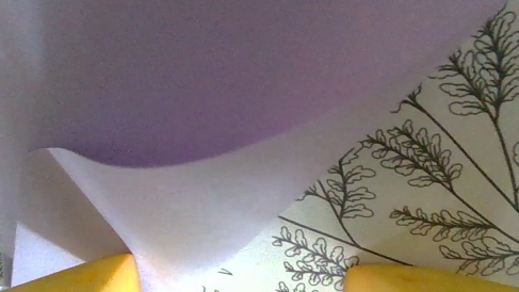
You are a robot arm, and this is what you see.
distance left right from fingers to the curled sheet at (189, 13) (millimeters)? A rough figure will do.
left: 11 millimetres
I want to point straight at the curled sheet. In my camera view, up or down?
up
